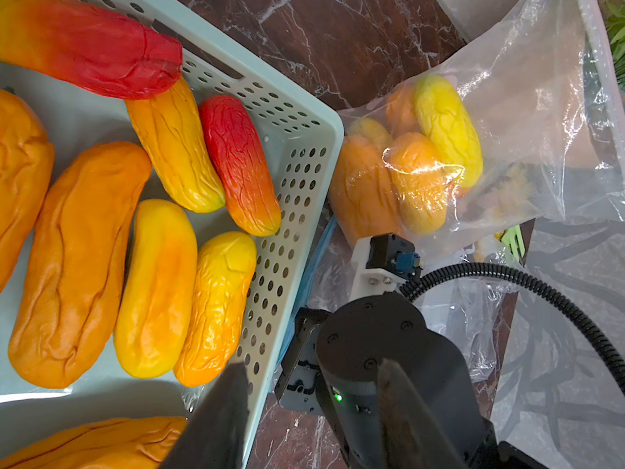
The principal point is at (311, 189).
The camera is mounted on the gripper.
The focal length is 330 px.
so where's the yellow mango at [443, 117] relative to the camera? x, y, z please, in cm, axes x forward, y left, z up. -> (32.1, -12.8, 6.7)
